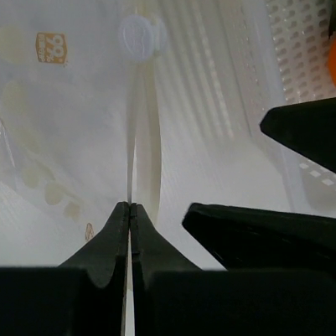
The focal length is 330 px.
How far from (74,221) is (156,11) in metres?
0.194

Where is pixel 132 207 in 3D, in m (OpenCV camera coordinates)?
(-0.015, 0.016, 0.134)

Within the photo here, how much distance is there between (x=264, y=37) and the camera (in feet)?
0.635

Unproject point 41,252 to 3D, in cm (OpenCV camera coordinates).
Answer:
(-11.8, 7.9, 29.3)

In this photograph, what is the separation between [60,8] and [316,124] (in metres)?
0.199

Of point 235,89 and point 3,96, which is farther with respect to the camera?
point 235,89

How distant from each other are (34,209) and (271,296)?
27.9 cm

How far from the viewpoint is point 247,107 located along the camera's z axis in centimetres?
32.0

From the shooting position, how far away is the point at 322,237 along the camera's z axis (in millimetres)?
91

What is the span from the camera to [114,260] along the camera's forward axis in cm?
8.1

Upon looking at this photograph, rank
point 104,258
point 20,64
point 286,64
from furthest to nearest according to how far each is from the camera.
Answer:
1. point 286,64
2. point 20,64
3. point 104,258

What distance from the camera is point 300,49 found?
1.034 ft

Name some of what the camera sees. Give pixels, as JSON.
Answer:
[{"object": "clear zip-top bag", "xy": [55, 106]}]

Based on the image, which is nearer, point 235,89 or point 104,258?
point 104,258

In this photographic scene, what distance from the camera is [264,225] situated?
0.334 feet

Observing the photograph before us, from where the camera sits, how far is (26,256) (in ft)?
0.949

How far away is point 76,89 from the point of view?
260 millimetres

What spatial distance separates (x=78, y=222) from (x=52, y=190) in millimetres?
40
